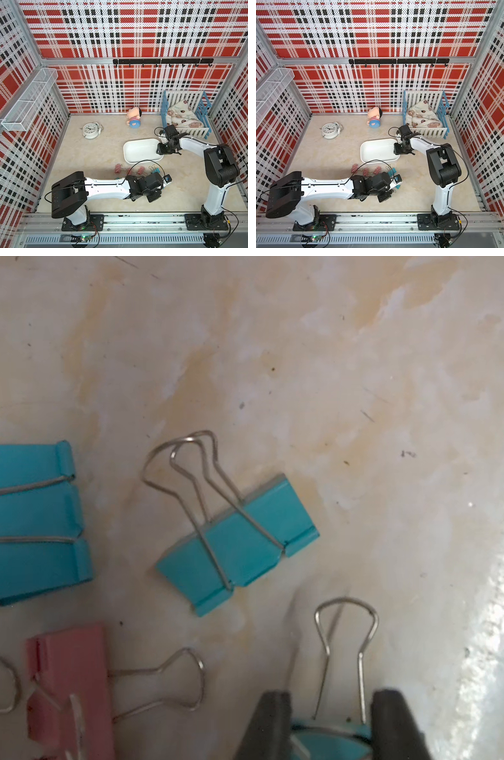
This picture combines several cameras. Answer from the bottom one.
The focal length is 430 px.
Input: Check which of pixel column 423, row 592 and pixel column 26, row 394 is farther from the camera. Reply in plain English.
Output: Between pixel column 423, row 592 and pixel column 26, row 394, the object deeper in the scene is pixel column 26, row 394.
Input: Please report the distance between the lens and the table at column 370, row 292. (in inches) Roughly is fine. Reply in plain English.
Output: The table at column 370, row 292 sits 7 in from the camera.
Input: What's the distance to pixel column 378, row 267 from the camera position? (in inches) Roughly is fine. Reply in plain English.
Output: The depth of pixel column 378, row 267 is 7 in.
